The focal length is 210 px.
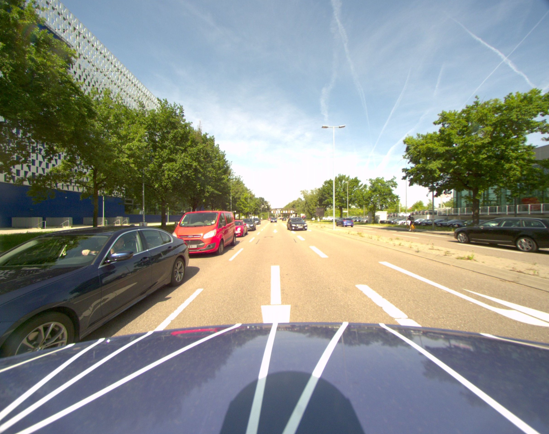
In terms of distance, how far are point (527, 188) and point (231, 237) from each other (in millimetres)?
22353

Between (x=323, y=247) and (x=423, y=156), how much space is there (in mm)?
15105

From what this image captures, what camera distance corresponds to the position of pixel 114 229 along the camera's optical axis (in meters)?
25.0

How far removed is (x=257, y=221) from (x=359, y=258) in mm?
40230

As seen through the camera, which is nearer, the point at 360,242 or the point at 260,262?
the point at 260,262

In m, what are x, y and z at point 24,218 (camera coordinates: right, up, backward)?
(-27.89, -0.13, -23.40)

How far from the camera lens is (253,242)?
13845mm

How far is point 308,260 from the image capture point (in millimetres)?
7674

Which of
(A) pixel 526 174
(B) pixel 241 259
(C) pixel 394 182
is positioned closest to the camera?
(B) pixel 241 259

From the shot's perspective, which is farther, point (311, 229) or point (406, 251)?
point (311, 229)

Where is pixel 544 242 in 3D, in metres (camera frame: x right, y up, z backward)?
(10.33, -0.96, -7.85)

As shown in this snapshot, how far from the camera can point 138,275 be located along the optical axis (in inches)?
136

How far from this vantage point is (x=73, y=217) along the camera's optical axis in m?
29.0

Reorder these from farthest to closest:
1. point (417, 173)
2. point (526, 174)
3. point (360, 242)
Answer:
point (417, 173), point (526, 174), point (360, 242)

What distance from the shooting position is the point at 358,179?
56522mm

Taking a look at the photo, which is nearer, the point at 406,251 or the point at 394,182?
the point at 406,251

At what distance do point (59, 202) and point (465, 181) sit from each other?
4822 cm

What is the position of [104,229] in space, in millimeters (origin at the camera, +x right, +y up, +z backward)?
(-19806, -1448, -24297)

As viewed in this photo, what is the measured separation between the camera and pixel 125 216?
1528 inches

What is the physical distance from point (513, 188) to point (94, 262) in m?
24.6

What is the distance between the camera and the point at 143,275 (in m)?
3.52

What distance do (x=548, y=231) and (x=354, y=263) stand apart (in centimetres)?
789

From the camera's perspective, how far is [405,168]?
69.9 ft
